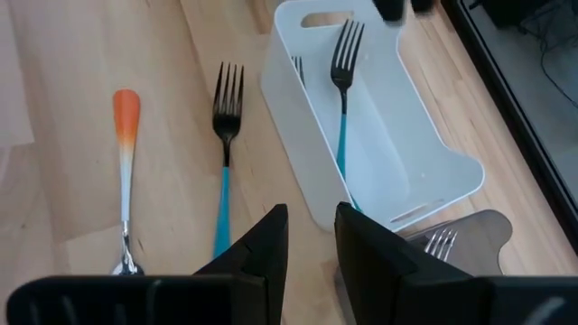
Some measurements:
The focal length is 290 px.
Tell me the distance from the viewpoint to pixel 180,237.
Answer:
230 millimeters
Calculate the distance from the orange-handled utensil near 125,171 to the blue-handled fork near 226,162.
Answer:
79 millimeters
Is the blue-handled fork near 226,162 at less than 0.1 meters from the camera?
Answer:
no
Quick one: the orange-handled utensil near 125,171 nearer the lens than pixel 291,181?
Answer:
yes
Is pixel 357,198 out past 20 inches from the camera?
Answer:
no
